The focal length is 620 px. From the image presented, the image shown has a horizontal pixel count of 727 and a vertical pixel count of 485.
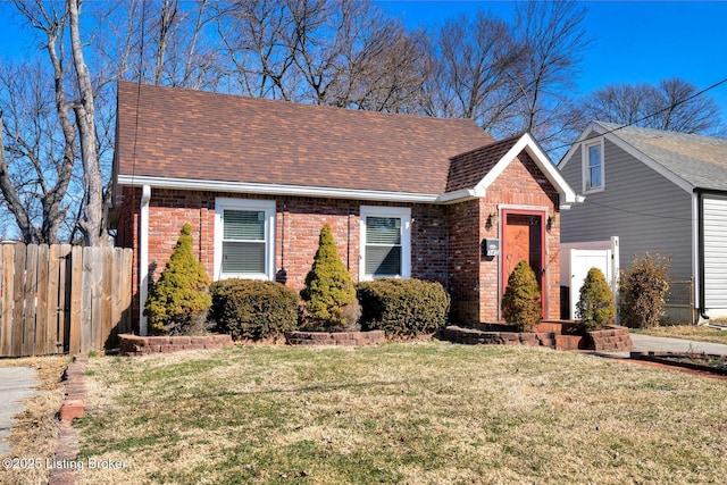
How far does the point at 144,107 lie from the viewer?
1384 centimetres

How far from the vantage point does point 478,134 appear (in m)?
17.7

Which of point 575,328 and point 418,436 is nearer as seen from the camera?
point 418,436

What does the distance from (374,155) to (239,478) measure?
36.6ft

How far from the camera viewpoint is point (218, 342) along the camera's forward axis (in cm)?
1055

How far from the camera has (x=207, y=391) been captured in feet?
23.5

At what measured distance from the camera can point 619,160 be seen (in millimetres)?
19328

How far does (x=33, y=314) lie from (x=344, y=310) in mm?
5339

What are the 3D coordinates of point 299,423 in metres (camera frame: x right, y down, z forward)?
(-0.60, 1.70, 5.86)

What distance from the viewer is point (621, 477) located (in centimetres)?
452

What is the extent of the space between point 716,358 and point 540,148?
17.8ft

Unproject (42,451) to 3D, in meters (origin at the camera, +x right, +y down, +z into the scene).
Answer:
(-2.64, 1.72, 5.13)

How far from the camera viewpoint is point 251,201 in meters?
12.5

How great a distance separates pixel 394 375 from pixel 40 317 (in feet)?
20.6

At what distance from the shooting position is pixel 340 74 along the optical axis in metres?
28.4

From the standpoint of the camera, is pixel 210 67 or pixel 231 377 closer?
pixel 231 377

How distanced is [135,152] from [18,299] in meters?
3.42

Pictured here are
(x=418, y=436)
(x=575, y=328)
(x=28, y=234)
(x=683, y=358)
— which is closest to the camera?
(x=418, y=436)

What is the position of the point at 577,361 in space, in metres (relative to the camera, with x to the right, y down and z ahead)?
(3.28, 1.83, 9.54)

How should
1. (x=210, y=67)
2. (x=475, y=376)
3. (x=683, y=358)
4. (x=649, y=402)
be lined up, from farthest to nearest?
(x=210, y=67)
(x=683, y=358)
(x=475, y=376)
(x=649, y=402)

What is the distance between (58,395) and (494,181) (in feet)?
30.0

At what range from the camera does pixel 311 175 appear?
13.2 m

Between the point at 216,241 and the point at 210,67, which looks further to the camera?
the point at 210,67
